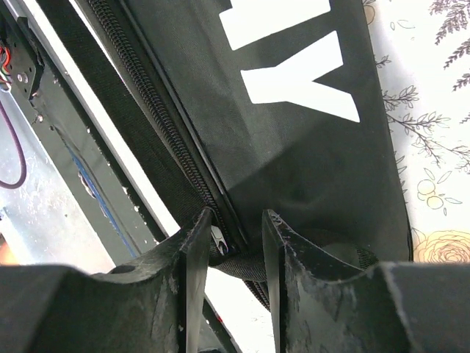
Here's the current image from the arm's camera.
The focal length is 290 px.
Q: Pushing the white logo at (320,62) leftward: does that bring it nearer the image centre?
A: Yes
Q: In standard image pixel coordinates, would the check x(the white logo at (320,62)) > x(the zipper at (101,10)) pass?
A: Yes
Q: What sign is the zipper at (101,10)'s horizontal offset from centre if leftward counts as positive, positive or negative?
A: Positive
